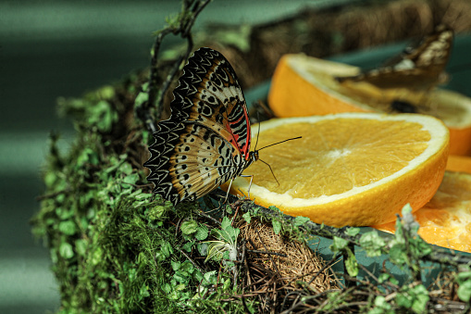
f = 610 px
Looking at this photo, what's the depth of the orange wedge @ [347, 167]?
0.201 m.
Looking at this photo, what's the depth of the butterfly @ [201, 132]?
0.189 m.
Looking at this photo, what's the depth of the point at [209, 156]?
0.193 m.
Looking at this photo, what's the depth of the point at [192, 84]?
0.187 m.
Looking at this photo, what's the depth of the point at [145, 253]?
0.196 m.
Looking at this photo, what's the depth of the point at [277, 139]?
0.221 m.
